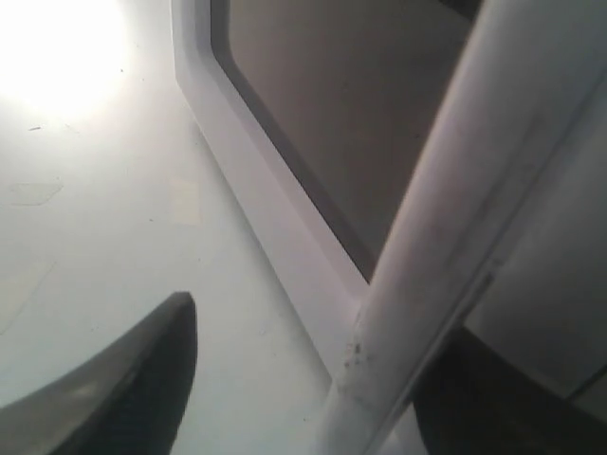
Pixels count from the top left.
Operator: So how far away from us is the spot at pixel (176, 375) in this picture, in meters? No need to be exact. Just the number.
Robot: 0.10
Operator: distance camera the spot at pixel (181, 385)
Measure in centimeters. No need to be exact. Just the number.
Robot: 11
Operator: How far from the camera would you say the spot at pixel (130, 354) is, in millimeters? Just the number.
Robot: 85
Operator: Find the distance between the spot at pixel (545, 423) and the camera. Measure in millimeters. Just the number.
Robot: 68
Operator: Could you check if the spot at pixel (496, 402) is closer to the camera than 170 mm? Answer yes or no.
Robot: Yes
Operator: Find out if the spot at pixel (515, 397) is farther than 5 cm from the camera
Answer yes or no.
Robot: Yes
